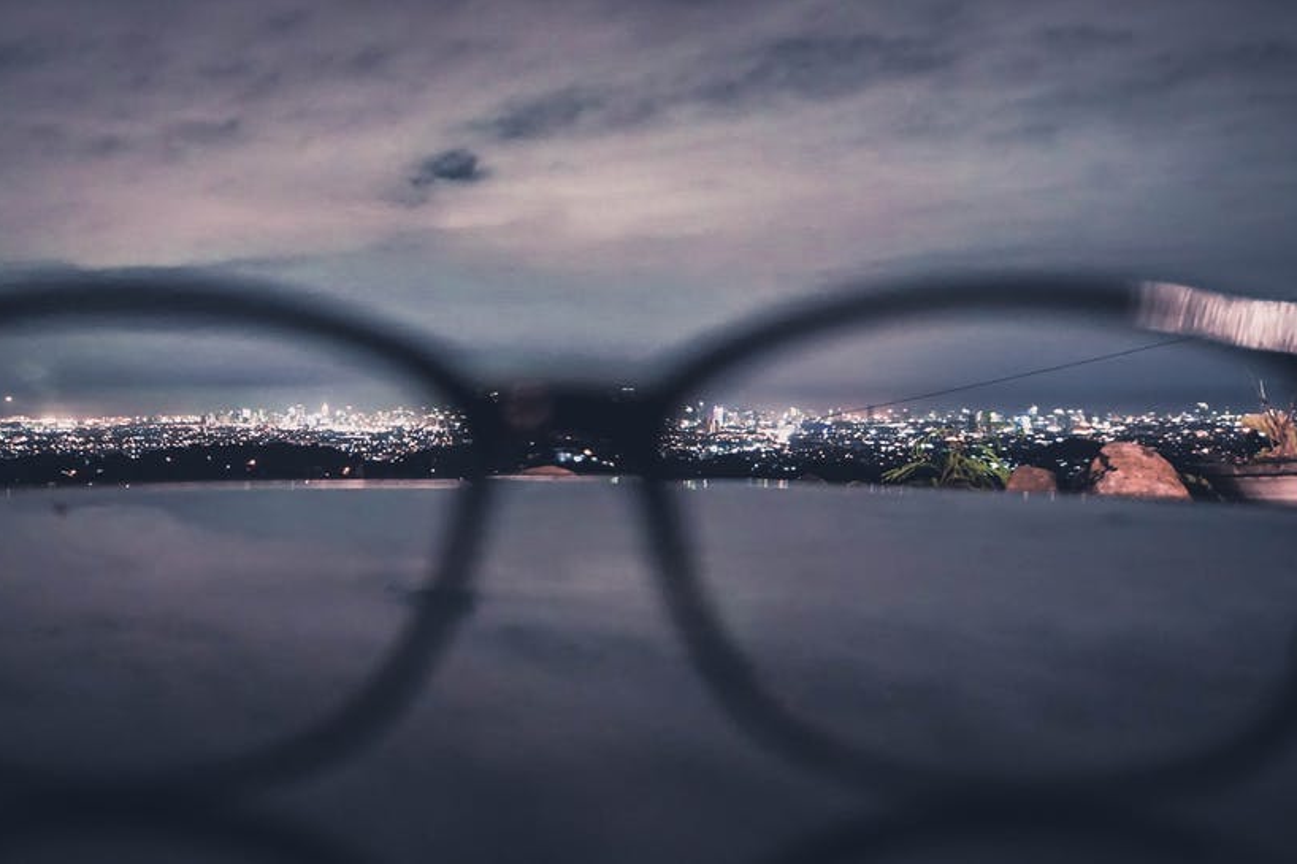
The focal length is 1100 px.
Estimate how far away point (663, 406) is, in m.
0.104
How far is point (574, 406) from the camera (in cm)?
11.1
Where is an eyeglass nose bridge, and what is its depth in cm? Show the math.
Position in the image: (577, 419)
Opposite edges: (492, 401), (652, 430)
Span in the image = √((652 - 492)² + (430 - 401)²) = 163 px
Real span ≈ 1.6 cm
Depth = focal length · real span / span in the image = 1100 · 1.6 / 163 = 10.8 cm
